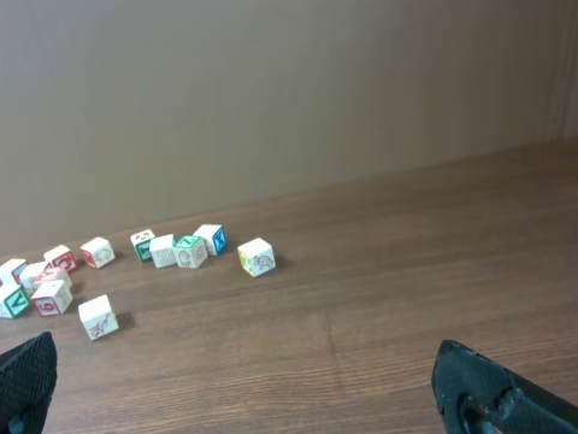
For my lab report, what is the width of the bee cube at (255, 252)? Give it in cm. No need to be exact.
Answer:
4 centimeters
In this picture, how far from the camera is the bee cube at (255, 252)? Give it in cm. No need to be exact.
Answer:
44 centimeters
